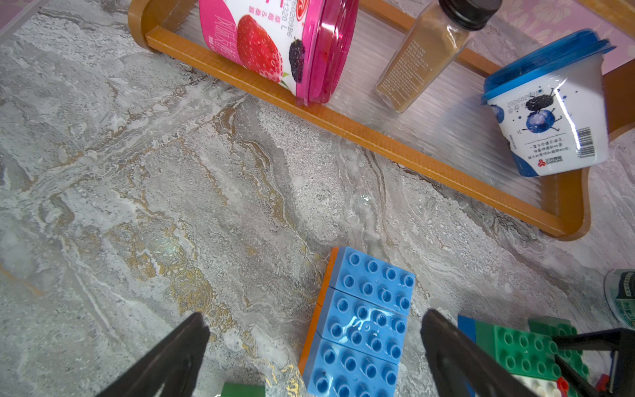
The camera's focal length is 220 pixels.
- sideways and vertical correction to aim the gripper at the blue slab located at [338, 368]?
- In the plane normal to the approach direction, the tool must move to align with the blue slab located at [338, 368] by 2 cm right and 8 cm down.
- sideways and vertical correction to aim the gripper at the spice bottle located at [444, 28]?
- In the plane normal to the approach direction, the tool must move to align with the spice bottle located at [444, 28] by 10 cm right and 12 cm up.
- Fingertips: closer than 21 cm to the blue block located at [375, 282]?
- Yep.
